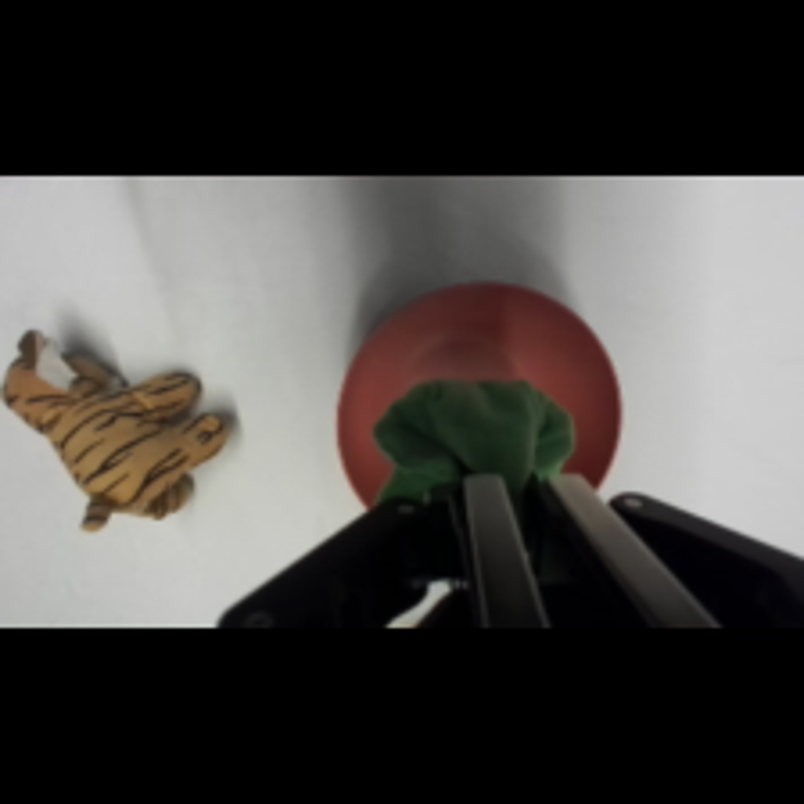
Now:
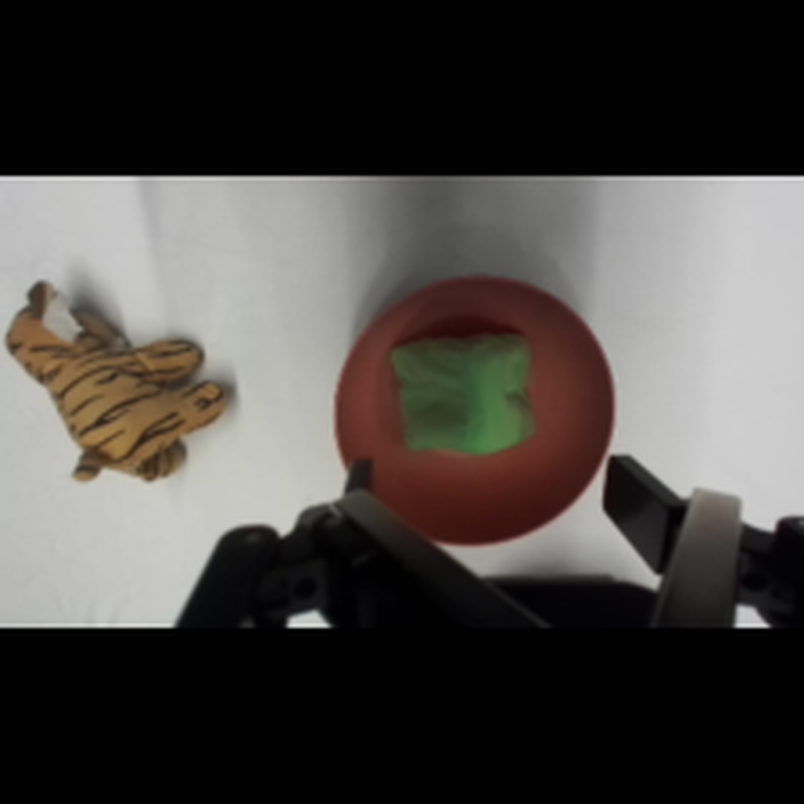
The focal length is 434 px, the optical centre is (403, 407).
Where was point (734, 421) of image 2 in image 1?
[740, 402]
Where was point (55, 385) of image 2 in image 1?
[55, 435]
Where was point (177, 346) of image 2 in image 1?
[174, 380]
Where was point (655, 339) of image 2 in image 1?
[653, 327]
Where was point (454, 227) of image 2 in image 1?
[440, 235]
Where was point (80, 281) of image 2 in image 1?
[70, 324]
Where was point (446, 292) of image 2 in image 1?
[440, 302]
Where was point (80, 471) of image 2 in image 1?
[89, 521]
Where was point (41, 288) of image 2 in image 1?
[31, 338]
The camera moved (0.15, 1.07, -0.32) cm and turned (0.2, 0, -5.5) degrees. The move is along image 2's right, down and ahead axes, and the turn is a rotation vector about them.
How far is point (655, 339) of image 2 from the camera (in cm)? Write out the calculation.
Same point in image 1: (653, 327)
Lens distortion: small
Without the rotation = (653, 327) rotated by (-0.2, 0, 5.5) degrees = (659, 353)
Disparity in y = 353 − 339 = 14 px
Pixels from centre = 353 − 407 = -54 px
Depth = (focal length × move down − pixels from centre × move ahead) ÷ disparity = (434 × 1.07 − (-54) × (-0.32)) ÷ 14 = (464.38 − 17.28) ÷ 14 = 447.1 ÷ 14 = 31.9 cm
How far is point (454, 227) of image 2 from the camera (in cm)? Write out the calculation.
Same point in image 1: (440, 235)
Lens distortion: small
Without the rotation = (440, 235) rotated by (-0.2, 0, 5.5) degrees = (456, 241)
Disparity in y = 241 − 227 = 14 px
Pixels from centre = 241 − 407 = -166 px
Depth = (focal length × move down − pixels from centre × move ahead) ÷ disparity = (434 × 1.07 − (-166) × (-0.32)) ÷ 14 = (464.38 − 53.12) ÷ 14 = 411.26 ÷ 14 = 29.4 cm
